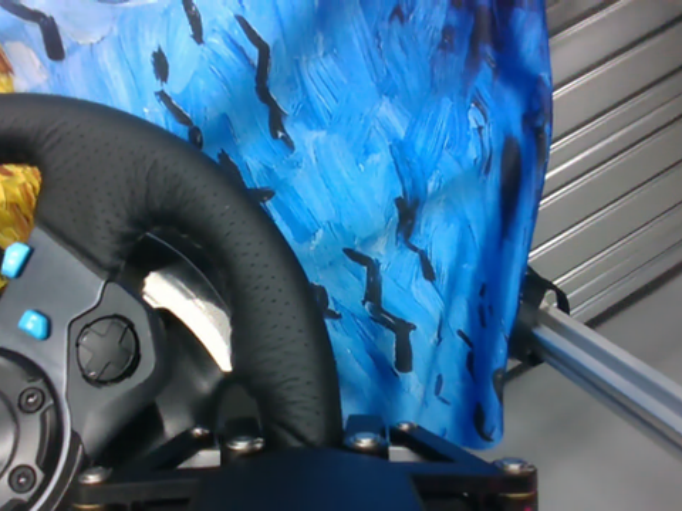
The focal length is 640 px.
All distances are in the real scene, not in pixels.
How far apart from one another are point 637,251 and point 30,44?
547 mm

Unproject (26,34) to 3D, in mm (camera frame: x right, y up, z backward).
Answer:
(-160, 112, -321)

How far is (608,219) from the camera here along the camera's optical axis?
23.50 inches

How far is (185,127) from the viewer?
369 millimetres

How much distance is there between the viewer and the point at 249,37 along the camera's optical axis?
14.47 inches

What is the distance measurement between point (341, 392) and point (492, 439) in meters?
0.156

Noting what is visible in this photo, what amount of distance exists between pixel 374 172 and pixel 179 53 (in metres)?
0.151

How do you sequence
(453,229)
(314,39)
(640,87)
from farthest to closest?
(640,87)
(453,229)
(314,39)

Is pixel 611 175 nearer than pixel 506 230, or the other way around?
pixel 506 230

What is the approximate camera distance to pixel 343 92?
41.3 cm

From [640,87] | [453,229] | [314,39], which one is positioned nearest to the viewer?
[314,39]

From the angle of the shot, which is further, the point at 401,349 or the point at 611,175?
the point at 611,175

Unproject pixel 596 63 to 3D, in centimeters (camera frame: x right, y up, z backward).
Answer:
(20.7, 15.7, -53.2)

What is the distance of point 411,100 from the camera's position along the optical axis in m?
0.433

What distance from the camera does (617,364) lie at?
0.456 metres

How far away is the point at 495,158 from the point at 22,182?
12.49 inches

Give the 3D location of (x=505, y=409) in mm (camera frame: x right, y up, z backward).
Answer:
(193, -182, -767)

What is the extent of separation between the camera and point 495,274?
0.511m

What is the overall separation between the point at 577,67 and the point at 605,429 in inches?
16.15

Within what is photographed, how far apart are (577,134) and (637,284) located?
17.7 centimetres

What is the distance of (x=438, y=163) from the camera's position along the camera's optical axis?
453 millimetres

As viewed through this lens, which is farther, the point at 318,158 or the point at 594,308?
the point at 594,308

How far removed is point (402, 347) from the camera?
500mm
